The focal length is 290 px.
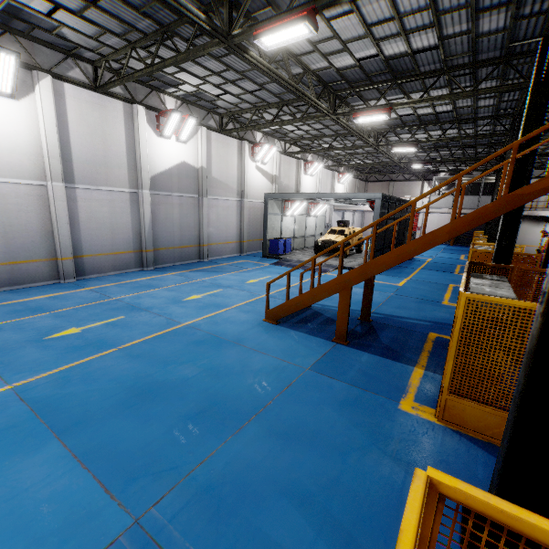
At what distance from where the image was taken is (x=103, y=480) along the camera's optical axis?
11.6 ft

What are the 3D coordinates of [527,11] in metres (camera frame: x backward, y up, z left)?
(-8.69, 7.55, -7.26)

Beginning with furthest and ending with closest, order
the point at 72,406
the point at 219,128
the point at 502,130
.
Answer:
the point at 502,130 > the point at 219,128 > the point at 72,406

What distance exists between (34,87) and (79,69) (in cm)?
208

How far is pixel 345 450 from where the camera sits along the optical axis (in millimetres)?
4189

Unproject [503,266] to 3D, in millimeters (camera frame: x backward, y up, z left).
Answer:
(-7365, 197, -5700)

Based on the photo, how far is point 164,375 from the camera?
586 centimetres

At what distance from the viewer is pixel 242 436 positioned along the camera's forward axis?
14.3 ft

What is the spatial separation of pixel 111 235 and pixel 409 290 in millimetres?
14383

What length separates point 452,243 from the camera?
36.7 m

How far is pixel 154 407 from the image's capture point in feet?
16.1

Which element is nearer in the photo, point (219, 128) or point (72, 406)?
point (72, 406)

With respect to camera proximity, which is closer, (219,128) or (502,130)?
(219,128)

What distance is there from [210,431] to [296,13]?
943 cm

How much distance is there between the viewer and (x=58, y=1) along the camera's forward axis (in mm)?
8842

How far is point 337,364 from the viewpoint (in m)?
6.64

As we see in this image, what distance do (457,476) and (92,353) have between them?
719cm

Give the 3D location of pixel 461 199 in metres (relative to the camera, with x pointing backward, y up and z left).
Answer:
(-7.60, 1.91, -4.79)

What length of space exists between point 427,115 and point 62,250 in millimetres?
20362

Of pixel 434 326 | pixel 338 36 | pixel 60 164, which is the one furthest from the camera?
pixel 60 164

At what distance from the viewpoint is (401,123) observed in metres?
19.4

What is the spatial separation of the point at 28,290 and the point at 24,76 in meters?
7.84

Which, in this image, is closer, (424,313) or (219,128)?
(424,313)
